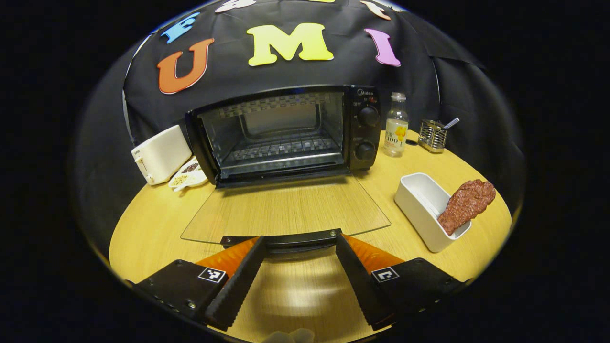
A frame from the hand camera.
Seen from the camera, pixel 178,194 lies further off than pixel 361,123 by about 2.5 inches.
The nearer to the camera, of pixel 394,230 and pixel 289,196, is pixel 394,230.
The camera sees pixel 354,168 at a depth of 10.9 inches.
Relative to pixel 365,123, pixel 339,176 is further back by 3.1 inches.
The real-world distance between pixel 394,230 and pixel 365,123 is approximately 7.4 inches.
